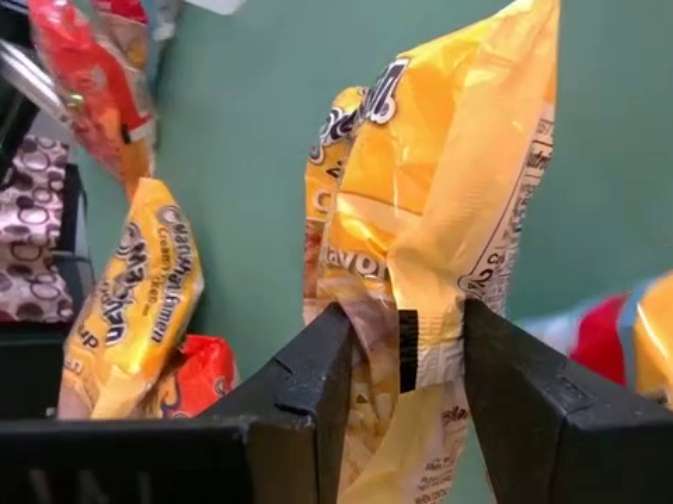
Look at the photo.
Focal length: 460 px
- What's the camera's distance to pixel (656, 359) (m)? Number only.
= 0.087
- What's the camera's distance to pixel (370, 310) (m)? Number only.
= 0.094
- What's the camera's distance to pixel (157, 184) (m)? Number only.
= 0.289
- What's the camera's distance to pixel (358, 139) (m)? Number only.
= 0.099
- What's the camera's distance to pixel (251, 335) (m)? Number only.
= 0.255
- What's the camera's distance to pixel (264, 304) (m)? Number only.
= 0.252
